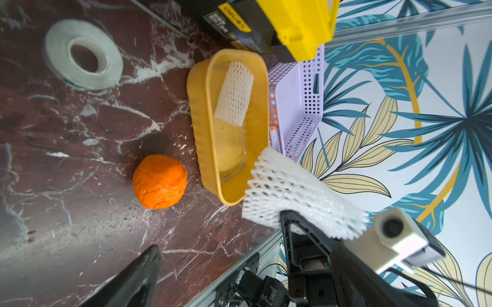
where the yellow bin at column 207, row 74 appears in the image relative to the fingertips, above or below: Above
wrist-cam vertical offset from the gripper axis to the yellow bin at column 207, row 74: Up 7 cm
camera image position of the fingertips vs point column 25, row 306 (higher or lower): Higher
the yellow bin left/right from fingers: Left 5 cm
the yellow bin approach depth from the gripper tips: 18 cm
